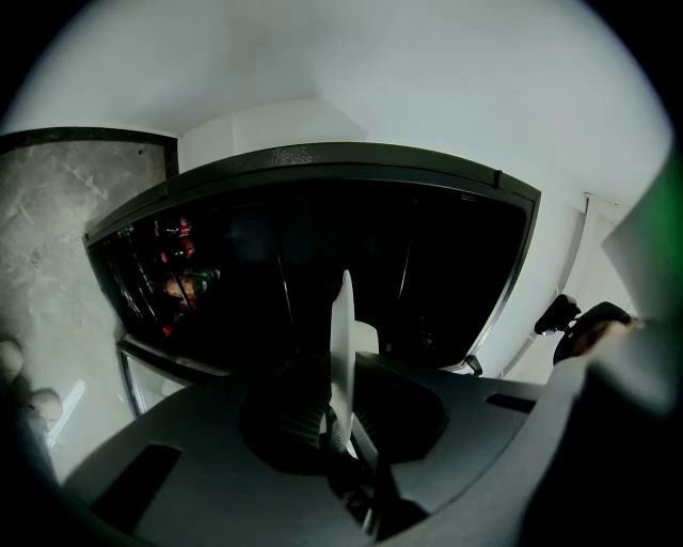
Prompt: Judge whether the point at (308, 147) lies more than 20 centimetres away from the camera.
Response: no

Prompt: What's the depth of the point at (298, 157) in this frame? Give it in cm. Answer in a sentence.
Response: It's roughly 12.0 centimetres from the lens.

Prompt: Give me the depth of the point at (251, 254). Give it in cm. Tell me briefly.
Response: 47.7 centimetres.

Prompt: Give me the depth of the point at (231, 177). Give it in cm. Answer in a sentence.
Response: It's about 12.4 centimetres away.

Prompt: What's the range from the camera to the point at (234, 138)? Give it in cm. Answer in a sentence.
Response: I'd estimate 40.5 centimetres.

Prompt: is the camera less than 70 centimetres away from the point at (211, 211)
Response: yes

Prompt: What depth does the camera see the point at (354, 126) at? Give it in cm. Tell me briefly.
Response: 42.3 centimetres from the camera.

